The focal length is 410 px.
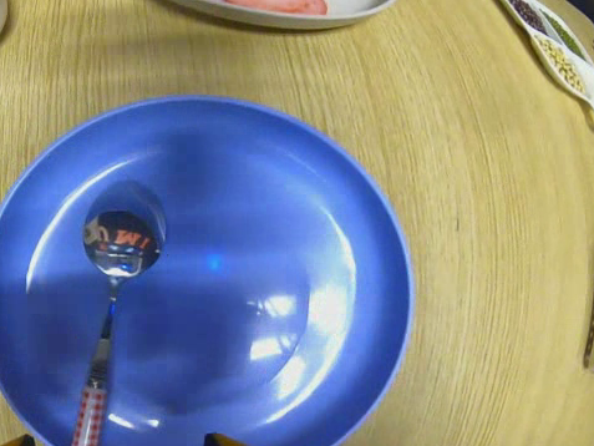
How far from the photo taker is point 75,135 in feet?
0.54

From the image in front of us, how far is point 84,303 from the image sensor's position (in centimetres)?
17.7

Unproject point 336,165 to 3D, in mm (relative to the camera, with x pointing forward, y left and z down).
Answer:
(195, -21, -31)

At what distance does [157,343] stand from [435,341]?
0.17 meters

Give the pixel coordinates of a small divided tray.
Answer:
(556, 45)

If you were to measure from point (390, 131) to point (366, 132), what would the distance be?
1.7cm

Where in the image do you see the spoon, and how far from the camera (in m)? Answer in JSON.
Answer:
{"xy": [103, 339], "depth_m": 0.167}

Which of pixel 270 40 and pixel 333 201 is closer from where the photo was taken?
pixel 333 201

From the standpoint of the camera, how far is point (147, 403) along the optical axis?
180 millimetres

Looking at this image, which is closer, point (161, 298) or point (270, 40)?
point (161, 298)

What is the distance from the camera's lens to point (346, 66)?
0.788ft

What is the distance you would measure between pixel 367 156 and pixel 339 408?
15.4 centimetres

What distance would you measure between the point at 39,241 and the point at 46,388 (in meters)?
0.09

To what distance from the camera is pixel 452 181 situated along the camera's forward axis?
247mm

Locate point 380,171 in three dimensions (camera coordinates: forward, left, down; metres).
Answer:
(0.235, -0.050, -0.034)

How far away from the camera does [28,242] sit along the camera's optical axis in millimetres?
164

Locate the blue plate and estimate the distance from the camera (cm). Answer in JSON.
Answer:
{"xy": [270, 227], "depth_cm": 20.6}

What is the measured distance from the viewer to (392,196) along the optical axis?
23.5 cm

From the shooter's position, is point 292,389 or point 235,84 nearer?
point 292,389

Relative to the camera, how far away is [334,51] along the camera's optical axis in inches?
9.45
